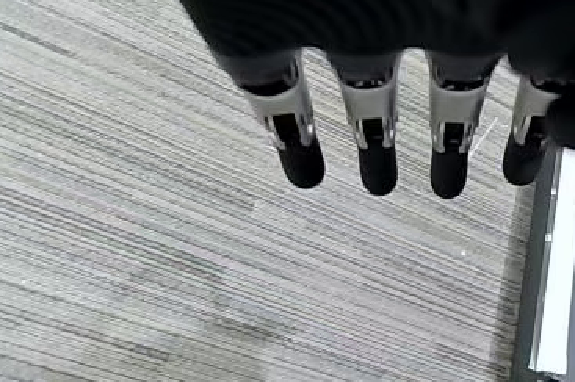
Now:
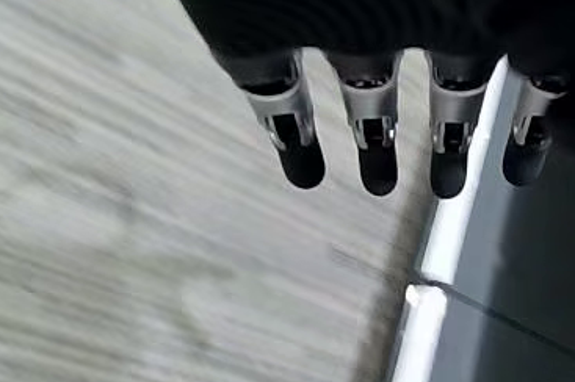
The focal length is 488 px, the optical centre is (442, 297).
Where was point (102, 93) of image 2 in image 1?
[245, 239]
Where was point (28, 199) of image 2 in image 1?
[192, 338]
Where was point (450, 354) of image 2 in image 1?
out of view
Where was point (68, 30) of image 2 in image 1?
[216, 193]
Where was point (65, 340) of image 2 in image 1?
out of view
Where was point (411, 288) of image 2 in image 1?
out of view
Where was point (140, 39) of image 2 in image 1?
[271, 191]
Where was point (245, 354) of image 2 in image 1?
out of view
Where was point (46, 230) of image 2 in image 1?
[205, 364]
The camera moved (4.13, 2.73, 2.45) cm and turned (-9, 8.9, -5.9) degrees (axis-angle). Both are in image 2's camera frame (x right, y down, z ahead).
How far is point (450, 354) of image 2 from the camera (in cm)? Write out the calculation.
Match in image 1: out of view, so can't triangulate
Estimated depth ≈ 59.4 cm
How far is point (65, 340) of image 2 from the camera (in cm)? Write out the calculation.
Match in image 1: out of view, so can't triangulate
Estimated depth ≈ 50.3 cm
